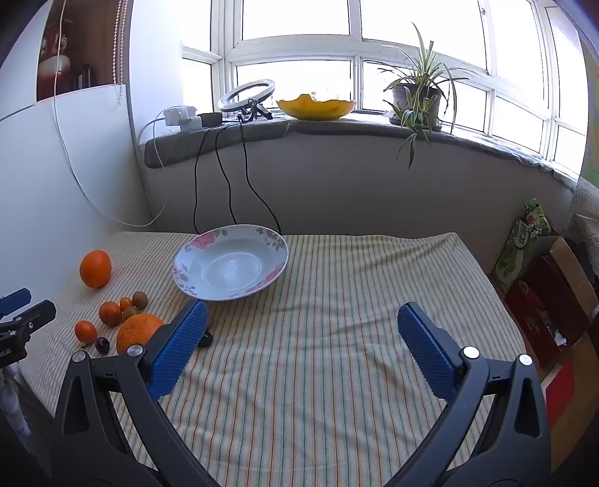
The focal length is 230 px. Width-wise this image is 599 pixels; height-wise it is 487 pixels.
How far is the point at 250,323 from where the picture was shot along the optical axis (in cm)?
26.7

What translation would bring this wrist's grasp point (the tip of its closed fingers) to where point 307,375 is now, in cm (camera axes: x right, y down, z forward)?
(0.6, 10.4, 7.4)

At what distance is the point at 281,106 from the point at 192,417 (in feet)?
1.898

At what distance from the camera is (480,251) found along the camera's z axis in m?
0.592

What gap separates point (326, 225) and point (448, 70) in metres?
0.513

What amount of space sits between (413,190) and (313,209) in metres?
0.254

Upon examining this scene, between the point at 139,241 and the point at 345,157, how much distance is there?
0.500 metres

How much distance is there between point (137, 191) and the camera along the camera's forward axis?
1.813 feet

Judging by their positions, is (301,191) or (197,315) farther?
(301,191)

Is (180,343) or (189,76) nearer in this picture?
(180,343)

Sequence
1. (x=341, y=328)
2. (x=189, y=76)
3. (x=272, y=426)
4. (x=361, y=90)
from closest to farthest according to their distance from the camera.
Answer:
(x=272, y=426) → (x=341, y=328) → (x=189, y=76) → (x=361, y=90)

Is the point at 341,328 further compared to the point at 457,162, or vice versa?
the point at 457,162

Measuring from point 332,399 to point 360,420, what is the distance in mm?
35

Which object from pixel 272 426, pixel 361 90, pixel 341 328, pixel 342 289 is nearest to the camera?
pixel 272 426

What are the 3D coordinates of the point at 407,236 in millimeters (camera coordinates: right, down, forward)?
(291, 0, 584)

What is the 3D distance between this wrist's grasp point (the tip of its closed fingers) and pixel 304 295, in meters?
0.183

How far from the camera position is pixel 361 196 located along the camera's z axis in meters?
0.535

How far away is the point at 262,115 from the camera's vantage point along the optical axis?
23.54 inches

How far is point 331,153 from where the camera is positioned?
0.488m

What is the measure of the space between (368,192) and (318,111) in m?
0.224

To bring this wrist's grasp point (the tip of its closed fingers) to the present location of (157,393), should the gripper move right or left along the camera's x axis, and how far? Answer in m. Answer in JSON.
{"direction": "left", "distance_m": 0.050}

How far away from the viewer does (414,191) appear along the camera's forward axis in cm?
51.4

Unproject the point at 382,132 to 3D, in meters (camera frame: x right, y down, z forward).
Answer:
(0.181, -0.230, 0.452)

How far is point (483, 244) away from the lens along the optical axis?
0.578 metres

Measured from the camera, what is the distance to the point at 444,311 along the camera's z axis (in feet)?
0.834

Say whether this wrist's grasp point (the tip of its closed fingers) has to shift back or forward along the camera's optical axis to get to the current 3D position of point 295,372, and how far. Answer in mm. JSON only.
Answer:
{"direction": "forward", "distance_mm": 78}

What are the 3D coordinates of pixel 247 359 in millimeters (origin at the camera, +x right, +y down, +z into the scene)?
(-58, 134, 219)
